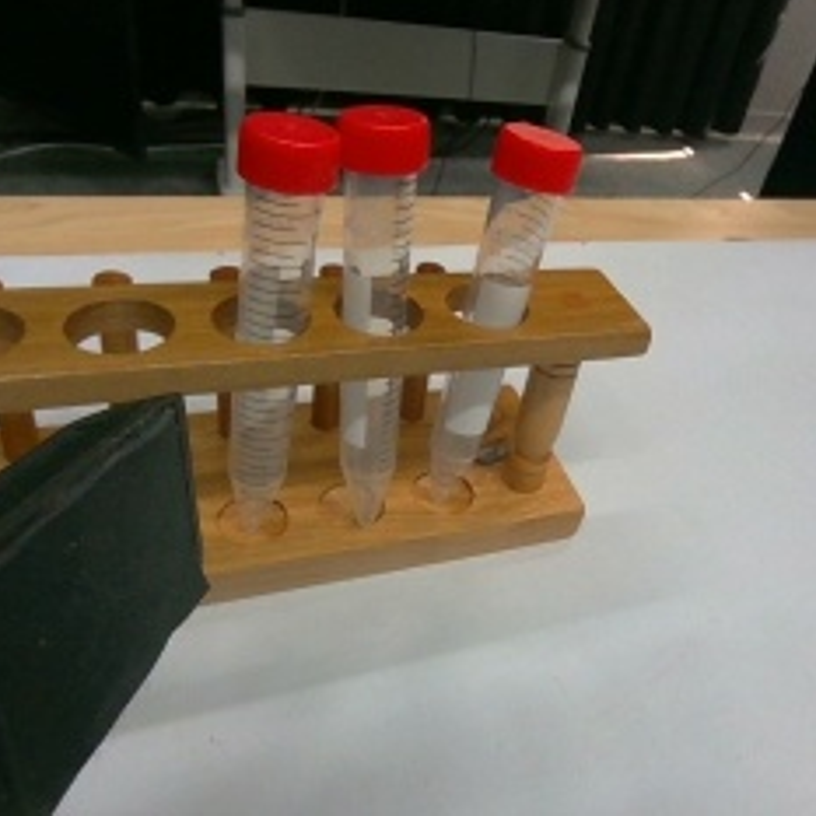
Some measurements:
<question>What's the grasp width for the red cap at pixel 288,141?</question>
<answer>2.0 cm</answer>
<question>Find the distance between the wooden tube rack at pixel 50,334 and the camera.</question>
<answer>16.3 cm</answer>
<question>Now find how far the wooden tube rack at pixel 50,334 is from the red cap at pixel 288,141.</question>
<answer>6.7 cm</answer>
